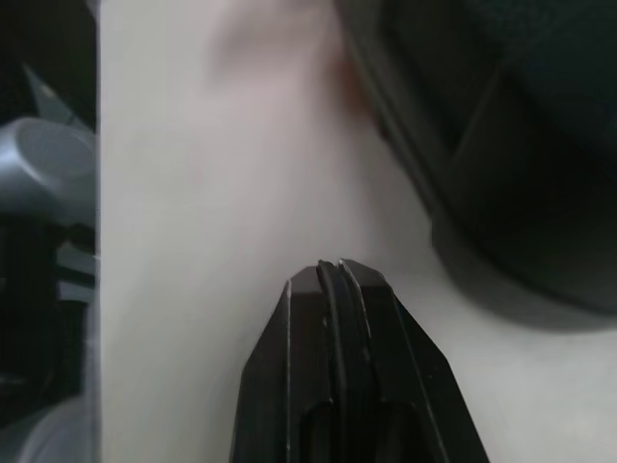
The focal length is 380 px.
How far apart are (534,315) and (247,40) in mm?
136

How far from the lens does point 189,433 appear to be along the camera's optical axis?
86mm

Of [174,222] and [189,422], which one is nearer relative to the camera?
[189,422]

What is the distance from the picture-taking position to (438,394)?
5.8 centimetres

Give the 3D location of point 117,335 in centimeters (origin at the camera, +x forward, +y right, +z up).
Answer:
(9.8, -5.0, -2.7)

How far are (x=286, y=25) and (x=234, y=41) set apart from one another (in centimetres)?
2.1

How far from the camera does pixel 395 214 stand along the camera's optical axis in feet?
0.338

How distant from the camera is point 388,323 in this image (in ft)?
0.218

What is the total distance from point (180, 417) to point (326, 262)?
5.1cm

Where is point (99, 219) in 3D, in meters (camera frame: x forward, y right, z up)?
(0.122, -0.068, 0.004)

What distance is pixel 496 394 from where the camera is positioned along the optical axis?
7.8 centimetres

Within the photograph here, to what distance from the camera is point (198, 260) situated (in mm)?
108

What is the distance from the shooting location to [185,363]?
0.094 metres

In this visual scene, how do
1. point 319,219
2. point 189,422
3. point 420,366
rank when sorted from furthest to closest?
point 319,219, point 189,422, point 420,366

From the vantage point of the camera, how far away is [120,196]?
120 mm

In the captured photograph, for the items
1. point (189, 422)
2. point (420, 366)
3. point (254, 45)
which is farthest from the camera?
point (254, 45)

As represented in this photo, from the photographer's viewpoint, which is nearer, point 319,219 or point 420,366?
point 420,366

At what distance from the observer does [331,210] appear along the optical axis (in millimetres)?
108

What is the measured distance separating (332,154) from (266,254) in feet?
0.122

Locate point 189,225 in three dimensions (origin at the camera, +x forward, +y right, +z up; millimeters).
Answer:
(114, -36, 2)

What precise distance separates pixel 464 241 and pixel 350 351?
30mm

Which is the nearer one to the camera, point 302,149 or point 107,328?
point 107,328

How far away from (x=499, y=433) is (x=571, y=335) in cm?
2.7
